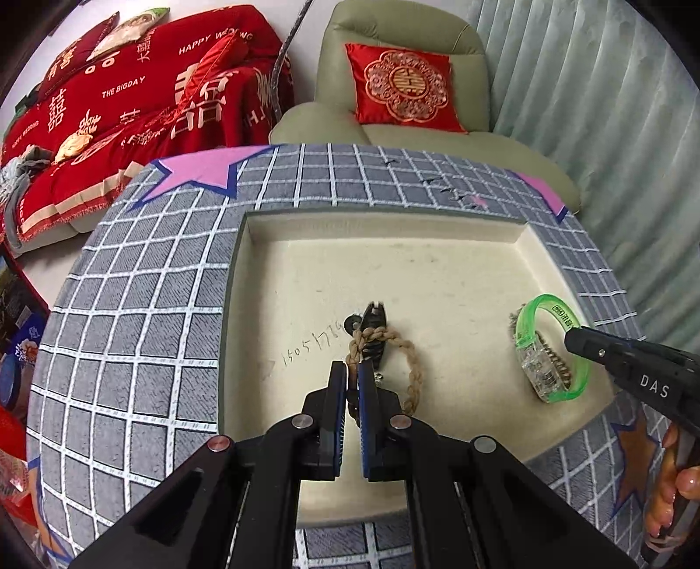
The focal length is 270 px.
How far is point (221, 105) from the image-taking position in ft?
1.749

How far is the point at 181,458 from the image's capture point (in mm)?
118

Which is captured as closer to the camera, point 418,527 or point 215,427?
point 418,527

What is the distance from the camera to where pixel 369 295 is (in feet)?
0.662

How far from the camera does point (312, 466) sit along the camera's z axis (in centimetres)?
6.1

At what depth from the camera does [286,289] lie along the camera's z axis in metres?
0.196

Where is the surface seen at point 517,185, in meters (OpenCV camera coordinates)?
(0.294, -0.203, 0.386)

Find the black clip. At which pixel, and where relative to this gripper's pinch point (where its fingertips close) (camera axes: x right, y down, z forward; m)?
(374, 318), offset (0.014, -0.023, 0.038)

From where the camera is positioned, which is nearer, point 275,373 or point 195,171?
point 275,373

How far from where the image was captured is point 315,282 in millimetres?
203

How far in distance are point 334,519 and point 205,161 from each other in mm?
425

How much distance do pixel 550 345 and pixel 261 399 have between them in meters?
0.240

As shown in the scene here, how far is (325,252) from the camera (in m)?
0.222

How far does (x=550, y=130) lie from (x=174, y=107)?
5.161 ft

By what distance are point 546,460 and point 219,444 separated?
0.701ft

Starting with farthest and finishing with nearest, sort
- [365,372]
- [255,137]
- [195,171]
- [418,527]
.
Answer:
[255,137] > [195,171] > [365,372] > [418,527]

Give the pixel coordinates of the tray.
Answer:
[384, 227]

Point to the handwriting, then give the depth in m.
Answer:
(313, 345), 0.173 m

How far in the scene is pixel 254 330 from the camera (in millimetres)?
172

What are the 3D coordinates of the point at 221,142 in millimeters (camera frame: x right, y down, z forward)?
(-390, -465, 634)

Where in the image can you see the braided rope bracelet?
(413, 362)
